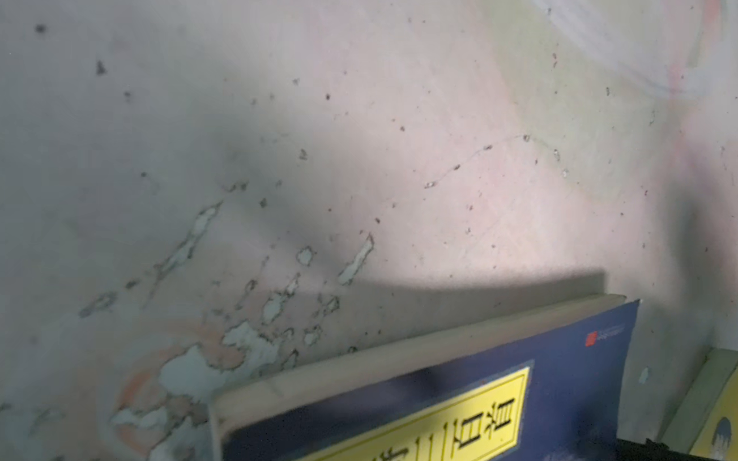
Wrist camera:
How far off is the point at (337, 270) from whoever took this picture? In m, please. 0.111
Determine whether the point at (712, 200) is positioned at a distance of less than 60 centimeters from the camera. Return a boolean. true
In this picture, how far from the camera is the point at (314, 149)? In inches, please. 4.3
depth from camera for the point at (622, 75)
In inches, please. 7.9
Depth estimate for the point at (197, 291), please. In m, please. 0.091
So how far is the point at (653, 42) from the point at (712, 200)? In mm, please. 139
